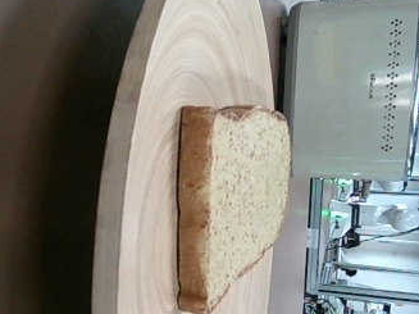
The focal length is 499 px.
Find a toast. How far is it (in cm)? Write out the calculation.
Location: (232, 205)
Edge pixels: (233, 106), (233, 282)
Apparent span = 282 - 106 = 176 px
Actual span ≈ 10.7 cm
Distance = focal length × actual span / apparent span = 499 × 10.7 / 176 = 30.3 cm
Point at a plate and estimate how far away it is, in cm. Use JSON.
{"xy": [141, 290], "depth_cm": 22.6}
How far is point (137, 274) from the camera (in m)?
0.220
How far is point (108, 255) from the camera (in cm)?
13.6
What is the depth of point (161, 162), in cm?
23.7
